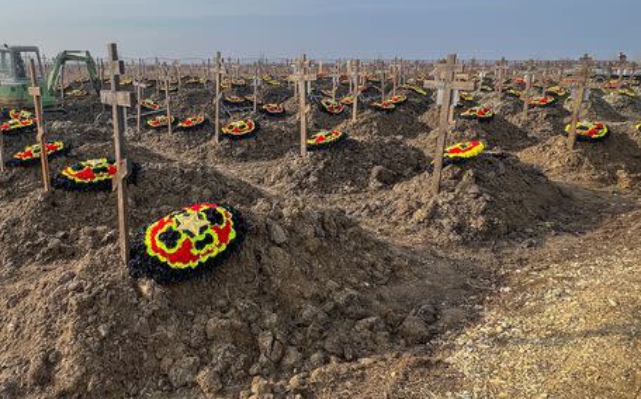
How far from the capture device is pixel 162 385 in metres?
4.54

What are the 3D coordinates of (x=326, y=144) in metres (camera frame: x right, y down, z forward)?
(0.09, -1.54, 12.67)

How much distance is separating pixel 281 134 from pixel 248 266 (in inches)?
430

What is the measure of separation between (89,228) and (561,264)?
7.40 m

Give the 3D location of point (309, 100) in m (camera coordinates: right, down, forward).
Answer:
(-0.64, -5.13, 23.55)

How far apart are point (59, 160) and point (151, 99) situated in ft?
52.2

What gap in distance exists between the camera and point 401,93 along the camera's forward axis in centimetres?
2595

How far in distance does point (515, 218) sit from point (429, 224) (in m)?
1.56

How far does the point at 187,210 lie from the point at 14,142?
967cm

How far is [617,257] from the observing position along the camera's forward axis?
26.4 feet

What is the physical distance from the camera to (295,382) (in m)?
4.72

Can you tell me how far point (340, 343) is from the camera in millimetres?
5365

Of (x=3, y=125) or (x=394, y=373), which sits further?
(x=3, y=125)

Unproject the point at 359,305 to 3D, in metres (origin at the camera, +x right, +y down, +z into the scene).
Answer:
(0.40, 1.27, 6.09)

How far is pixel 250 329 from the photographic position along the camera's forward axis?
5288 millimetres

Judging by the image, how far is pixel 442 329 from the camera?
5981 mm

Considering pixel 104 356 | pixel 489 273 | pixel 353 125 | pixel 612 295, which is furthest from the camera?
pixel 353 125

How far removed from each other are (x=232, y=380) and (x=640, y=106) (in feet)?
102

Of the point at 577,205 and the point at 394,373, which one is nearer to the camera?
the point at 394,373

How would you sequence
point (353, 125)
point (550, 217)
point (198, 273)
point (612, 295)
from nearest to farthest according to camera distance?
point (198, 273) → point (612, 295) → point (550, 217) → point (353, 125)

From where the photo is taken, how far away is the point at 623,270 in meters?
7.45

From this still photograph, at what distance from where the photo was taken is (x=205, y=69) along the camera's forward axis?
109ft

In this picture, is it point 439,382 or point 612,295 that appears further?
point 612,295
